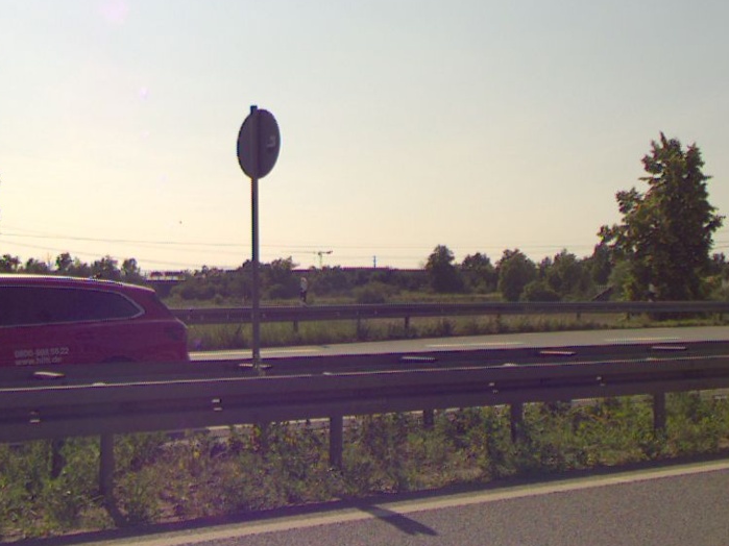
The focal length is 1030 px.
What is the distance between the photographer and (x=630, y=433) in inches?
398

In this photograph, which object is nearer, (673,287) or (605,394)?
(605,394)

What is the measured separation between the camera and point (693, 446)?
9120mm

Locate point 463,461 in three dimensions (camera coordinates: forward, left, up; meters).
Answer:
(8.39, -0.74, -1.43)

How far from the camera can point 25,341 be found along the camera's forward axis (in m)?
9.52

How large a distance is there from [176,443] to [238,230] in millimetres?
1825

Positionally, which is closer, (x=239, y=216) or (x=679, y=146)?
(x=239, y=216)

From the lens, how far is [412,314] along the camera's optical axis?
85.0ft

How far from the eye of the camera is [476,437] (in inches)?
357

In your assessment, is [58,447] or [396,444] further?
[396,444]

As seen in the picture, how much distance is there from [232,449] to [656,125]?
37105 millimetres

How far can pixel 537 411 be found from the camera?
1105 centimetres

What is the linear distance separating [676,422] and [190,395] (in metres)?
5.49

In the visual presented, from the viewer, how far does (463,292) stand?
27.0 meters

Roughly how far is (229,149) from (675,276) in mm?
33712

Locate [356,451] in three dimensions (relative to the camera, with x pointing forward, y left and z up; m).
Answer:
(8.39, 0.09, -1.38)

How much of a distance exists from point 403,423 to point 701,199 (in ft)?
113

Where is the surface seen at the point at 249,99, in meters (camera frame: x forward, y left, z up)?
(8.92, 1.01, 1.46)

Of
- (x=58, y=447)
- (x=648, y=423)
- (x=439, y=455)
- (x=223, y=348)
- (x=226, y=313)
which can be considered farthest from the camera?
(x=226, y=313)

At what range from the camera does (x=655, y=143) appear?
42.0 meters

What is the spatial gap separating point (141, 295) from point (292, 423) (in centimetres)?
242

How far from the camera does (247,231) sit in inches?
356

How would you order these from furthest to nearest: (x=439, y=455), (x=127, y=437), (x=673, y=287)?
(x=673, y=287)
(x=439, y=455)
(x=127, y=437)
